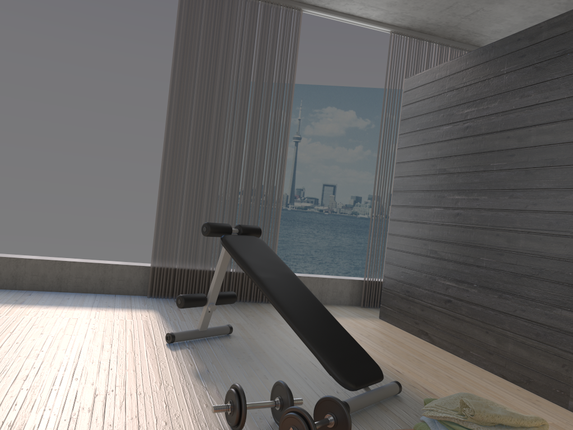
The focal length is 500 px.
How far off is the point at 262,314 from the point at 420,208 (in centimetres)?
154

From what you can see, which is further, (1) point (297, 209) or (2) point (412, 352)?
(1) point (297, 209)

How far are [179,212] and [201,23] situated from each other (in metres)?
1.66

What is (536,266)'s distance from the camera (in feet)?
9.25

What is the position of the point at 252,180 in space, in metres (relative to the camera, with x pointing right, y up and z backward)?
(-0.31, 0.32, -4.51)

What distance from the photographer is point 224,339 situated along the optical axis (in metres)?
3.20

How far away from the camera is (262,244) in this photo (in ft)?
9.83

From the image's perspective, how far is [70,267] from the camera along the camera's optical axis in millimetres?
4113

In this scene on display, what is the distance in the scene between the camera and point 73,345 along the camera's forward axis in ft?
8.95

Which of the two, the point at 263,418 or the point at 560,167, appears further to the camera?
the point at 560,167

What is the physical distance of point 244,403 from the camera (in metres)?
1.85

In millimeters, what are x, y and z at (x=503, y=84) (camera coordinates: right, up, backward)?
(1407, 842, -3213)

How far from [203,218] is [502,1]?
10.1 feet

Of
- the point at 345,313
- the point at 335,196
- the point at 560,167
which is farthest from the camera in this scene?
the point at 335,196

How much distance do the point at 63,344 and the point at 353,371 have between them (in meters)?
1.60

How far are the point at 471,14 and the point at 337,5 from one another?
119 cm

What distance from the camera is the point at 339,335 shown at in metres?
2.53

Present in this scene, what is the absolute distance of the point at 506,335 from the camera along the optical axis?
9.77 feet

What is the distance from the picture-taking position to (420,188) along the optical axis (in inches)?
157

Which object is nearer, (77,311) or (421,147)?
(77,311)

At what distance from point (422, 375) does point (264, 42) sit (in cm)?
311

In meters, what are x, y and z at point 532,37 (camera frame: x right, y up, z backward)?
(1.50, 1.08, -3.02)

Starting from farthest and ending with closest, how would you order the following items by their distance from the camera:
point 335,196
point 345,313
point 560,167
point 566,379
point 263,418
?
point 335,196, point 345,313, point 560,167, point 566,379, point 263,418
